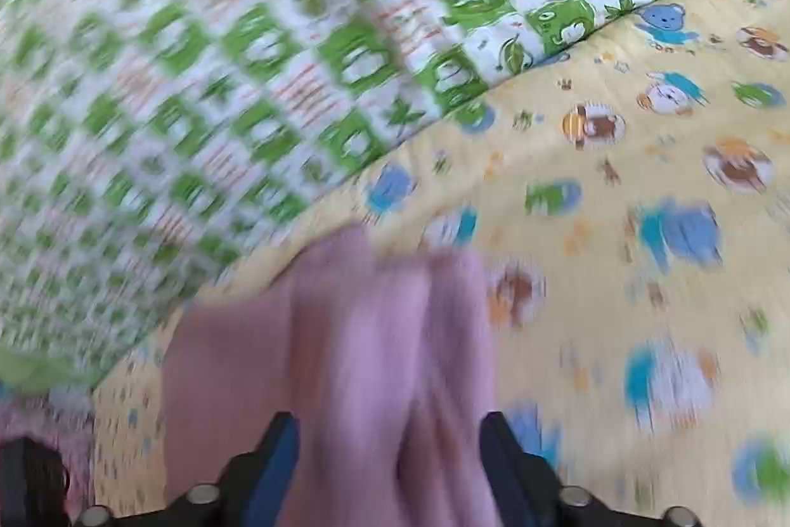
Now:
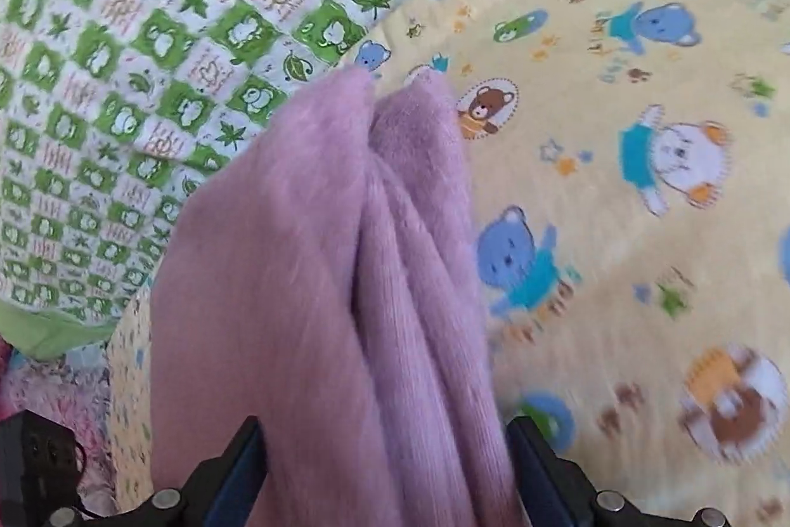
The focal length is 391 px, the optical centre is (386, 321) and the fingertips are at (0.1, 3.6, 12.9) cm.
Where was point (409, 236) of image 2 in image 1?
[445, 426]
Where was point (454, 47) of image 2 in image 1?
[483, 201]
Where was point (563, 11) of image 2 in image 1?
[597, 192]
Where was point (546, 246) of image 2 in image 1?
[552, 441]
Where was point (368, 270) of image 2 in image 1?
[412, 450]
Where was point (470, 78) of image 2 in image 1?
[500, 251]
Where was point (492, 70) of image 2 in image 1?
[522, 248]
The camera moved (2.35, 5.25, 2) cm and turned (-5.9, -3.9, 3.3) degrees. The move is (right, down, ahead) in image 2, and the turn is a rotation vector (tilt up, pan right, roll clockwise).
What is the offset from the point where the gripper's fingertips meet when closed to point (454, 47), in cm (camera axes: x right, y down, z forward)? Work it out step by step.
Same point in image 1: (483, 201)
Lens distortion: too large to triangulate
Depth ≈ 15.3 cm
Right of the camera ≈ 3.3 cm
Down from the camera ≈ -13.2 cm
Offset = (right, down, depth) - fingertips = (3.3, -13.2, 15.3) - (0.1, 3.6, 12.9) = (3.2, -16.8, 2.4) cm
Is that point where the fingertips would close? no
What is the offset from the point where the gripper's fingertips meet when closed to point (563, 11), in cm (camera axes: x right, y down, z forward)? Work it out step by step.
Same point in image 1: (597, 192)
Lens distortion: too large to triangulate
Depth ≈ 11.1 cm
Right of the camera ≈ 7.3 cm
Down from the camera ≈ -12.8 cm
Offset = (right, down, depth) - fingertips = (7.3, -12.8, 11.1) - (0.1, 3.6, 12.9) = (7.2, -16.4, -1.8) cm
Is that point where the fingertips would close? no
